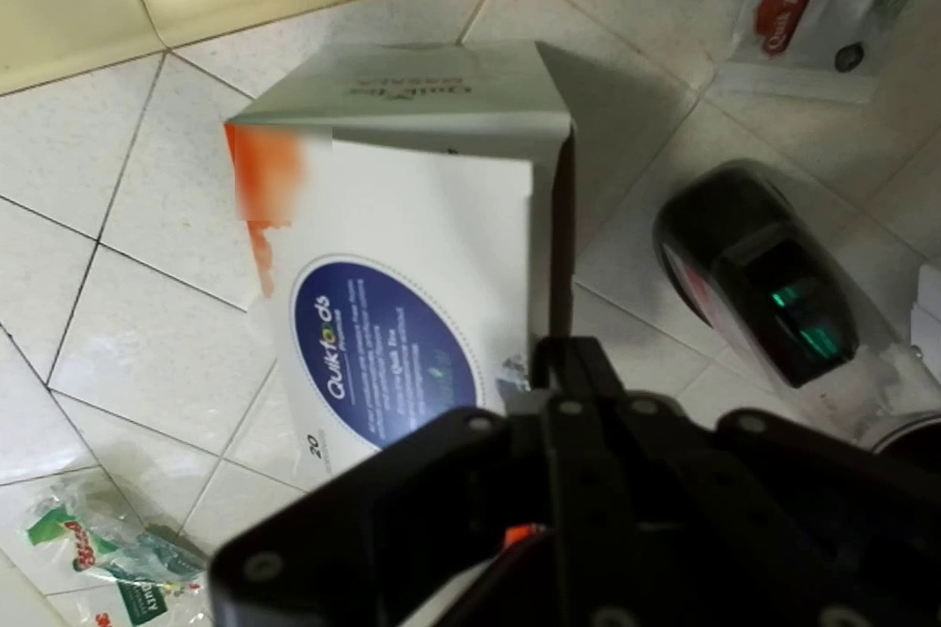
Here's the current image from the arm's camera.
Prompt: Jaw opening for the tile located at x=156, y=338?
(A) 0.016 metres (B) 0.030 metres (C) 0.056 metres (D) 0.105 metres
Response: D

Prompt: What distance is the bottle located at x=797, y=293 from the camera at?
(A) 0.243 metres (B) 0.073 metres (C) 0.133 metres
Response: A

